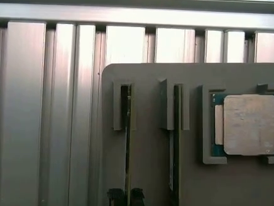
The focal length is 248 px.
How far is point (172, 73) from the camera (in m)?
0.19
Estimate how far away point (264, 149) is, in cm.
17.5
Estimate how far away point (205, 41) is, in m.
0.20
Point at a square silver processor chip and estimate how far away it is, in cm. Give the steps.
Position in the image: (249, 124)
Edge pixels: (251, 94), (251, 155)
Apparent size = 155 - 94 = 61 px
True size ≈ 4.3 cm
Distance = focal length × true size / apparent size = 248 × 4.3 / 61 = 17.5 cm
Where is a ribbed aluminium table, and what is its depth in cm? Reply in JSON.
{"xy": [4, 133], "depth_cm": 19.9}
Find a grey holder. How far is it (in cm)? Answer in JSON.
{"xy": [236, 190], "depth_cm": 18.7}
